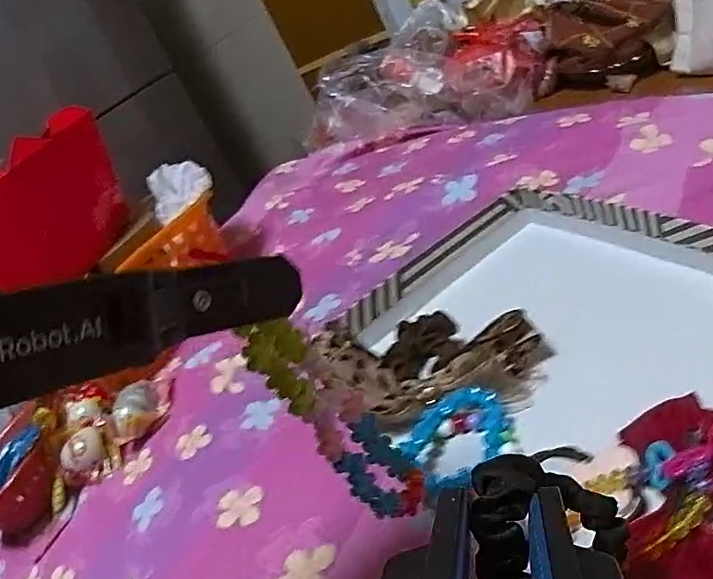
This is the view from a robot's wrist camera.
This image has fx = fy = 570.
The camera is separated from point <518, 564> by 4.3 in.
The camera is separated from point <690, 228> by 11.7 in.
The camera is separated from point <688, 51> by 27.2 in.
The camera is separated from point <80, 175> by 23.4 in.
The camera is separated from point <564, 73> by 32.7 in.
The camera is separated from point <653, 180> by 16.8 in.
